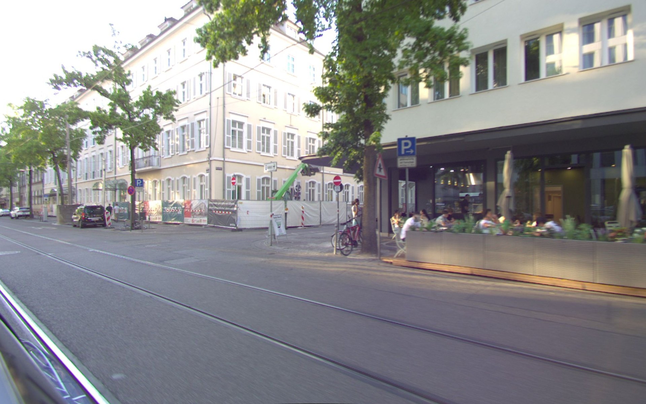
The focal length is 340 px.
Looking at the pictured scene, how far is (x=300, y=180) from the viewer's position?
31.0m

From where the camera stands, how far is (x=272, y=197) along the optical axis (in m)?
26.1

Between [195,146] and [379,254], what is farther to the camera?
[195,146]

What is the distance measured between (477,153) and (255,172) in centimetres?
1824

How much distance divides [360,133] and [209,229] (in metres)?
15.4

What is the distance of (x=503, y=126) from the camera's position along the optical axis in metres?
11.9

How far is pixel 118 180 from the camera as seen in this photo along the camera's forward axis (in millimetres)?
36011

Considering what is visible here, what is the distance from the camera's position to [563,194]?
1761cm

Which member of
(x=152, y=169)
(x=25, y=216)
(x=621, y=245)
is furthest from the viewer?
(x=25, y=216)

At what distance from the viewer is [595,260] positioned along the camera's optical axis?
616 cm

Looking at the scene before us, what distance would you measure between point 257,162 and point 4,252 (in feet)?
57.2

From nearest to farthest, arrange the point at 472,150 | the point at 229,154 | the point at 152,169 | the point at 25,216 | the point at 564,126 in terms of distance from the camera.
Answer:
the point at 564,126 < the point at 472,150 < the point at 229,154 < the point at 152,169 < the point at 25,216

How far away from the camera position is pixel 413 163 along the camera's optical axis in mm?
10589

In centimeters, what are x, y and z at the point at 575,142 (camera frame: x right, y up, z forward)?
(818, 179, 1068)

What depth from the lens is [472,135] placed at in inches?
410

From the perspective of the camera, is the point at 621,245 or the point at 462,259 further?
the point at 462,259

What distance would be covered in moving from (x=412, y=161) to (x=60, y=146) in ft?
122

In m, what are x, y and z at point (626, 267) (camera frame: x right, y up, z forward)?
(5.44, -1.14, 5.91)

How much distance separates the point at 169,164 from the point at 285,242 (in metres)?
19.0

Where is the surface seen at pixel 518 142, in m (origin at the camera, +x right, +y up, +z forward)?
(6.81, 1.90, 11.37)

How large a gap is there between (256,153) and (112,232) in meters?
11.5

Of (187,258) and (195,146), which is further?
(195,146)

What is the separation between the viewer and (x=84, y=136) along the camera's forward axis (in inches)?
1421
